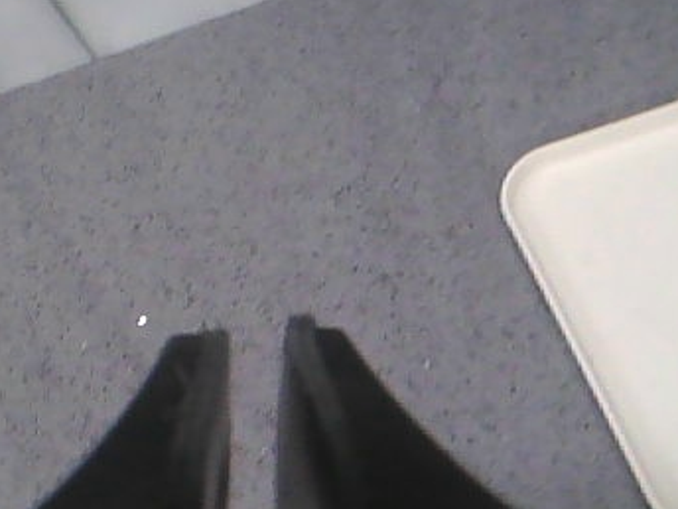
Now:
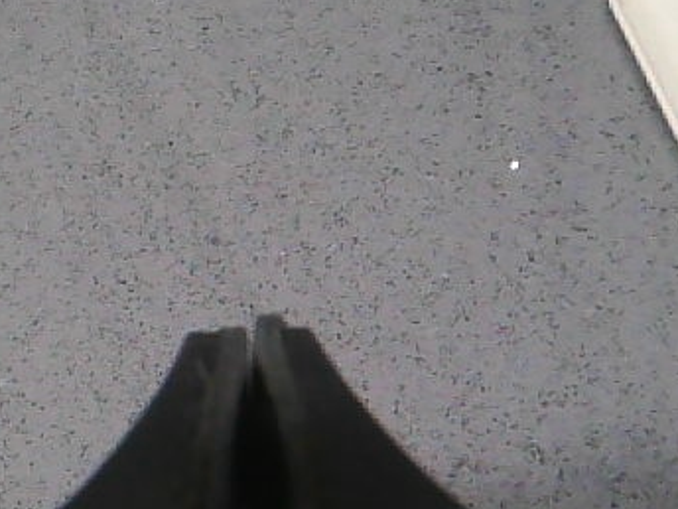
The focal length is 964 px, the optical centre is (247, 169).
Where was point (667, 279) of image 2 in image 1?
[567, 478]
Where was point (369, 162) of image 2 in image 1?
hidden
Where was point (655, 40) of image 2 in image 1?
[544, 242]
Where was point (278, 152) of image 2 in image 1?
hidden
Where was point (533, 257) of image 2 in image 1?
hidden
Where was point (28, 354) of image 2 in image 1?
out of view
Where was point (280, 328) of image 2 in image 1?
on the gripper
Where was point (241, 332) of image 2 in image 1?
on the gripper
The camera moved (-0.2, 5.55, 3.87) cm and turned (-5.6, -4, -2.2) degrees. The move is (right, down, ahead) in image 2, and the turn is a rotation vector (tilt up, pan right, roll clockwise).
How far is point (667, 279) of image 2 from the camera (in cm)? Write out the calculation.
Same point in image 1: (567, 478)
Lens distortion: small
Without the rotation = (567, 478) rotated by (5.6, 4, 2.2) degrees = (623, 397)
Disparity in y = 397 − 279 = 118 px
Pixels from centre = 397 − 169 = 228 px
Depth = (focal length × move down − pixels from centre × move ahead) / disparity = (964 × 5.55 − 228 × 3.87) / 118 = (5350.2 − 882.36) / 118 = 4467.84 / 118 = 37.9 cm
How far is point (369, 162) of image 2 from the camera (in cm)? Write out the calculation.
Same point in image 1: hidden, so can't triangulate
Depth ≈ 46.3 cm
